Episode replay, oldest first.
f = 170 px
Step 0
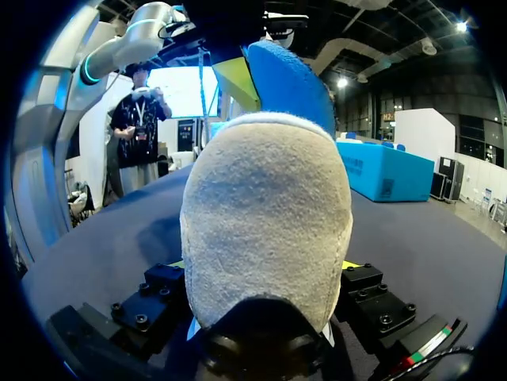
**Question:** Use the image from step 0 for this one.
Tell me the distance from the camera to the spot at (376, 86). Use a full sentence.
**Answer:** The camera sees the spot at (376, 86) at a depth of 14.6 ft.

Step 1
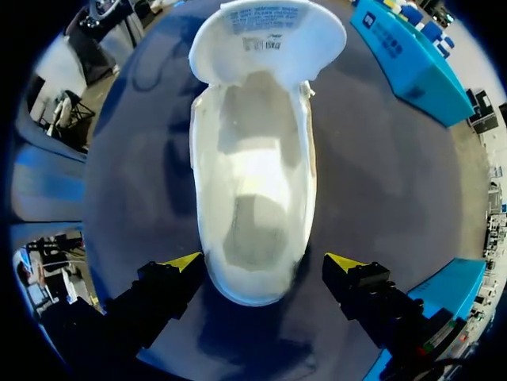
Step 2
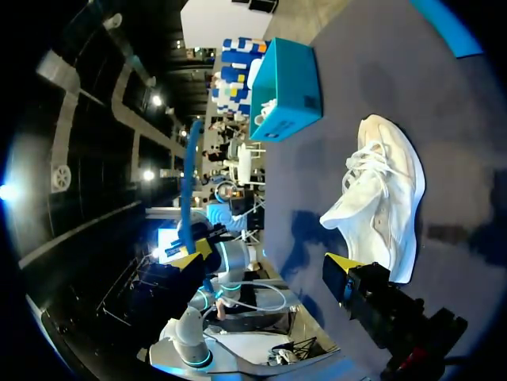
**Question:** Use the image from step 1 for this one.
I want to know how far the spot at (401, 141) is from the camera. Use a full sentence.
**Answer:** The distance from the camera to the spot at (401, 141) is 0.7 ft.

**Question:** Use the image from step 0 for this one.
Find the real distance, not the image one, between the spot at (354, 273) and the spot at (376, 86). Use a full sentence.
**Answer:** The spot at (354, 273) and the spot at (376, 86) are 24.9 ft apart.

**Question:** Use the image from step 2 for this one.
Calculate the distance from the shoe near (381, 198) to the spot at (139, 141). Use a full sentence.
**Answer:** The distance separating the shoe near (381, 198) and the spot at (139, 141) is roughly 22.1 ft.

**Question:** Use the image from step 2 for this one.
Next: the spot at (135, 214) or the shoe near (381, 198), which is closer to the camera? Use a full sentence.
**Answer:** For the spot at (135, 214) versus the shoe near (381, 198), closer to the camera is the shoe near (381, 198).

